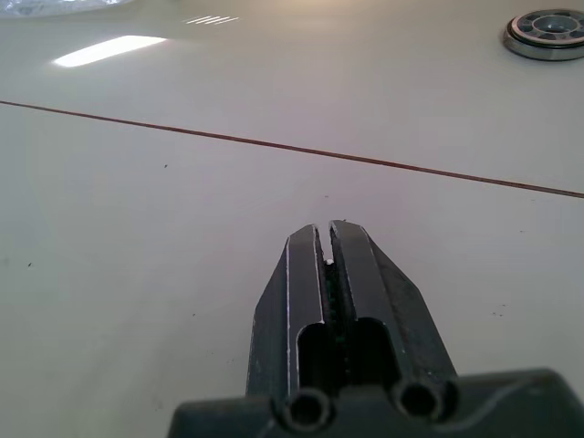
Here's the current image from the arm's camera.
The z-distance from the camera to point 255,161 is 0.17m.
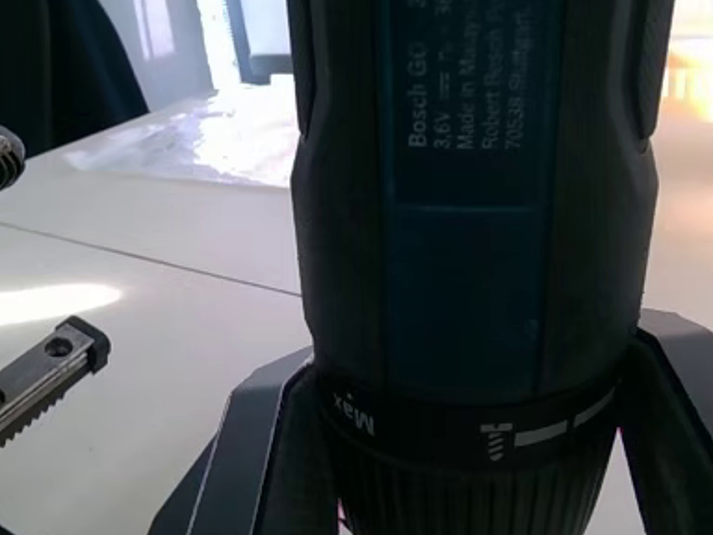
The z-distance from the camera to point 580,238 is 0.07m.
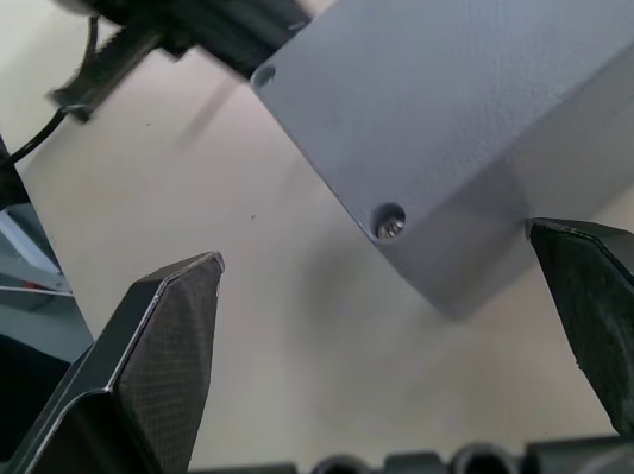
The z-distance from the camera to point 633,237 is 0.08m.
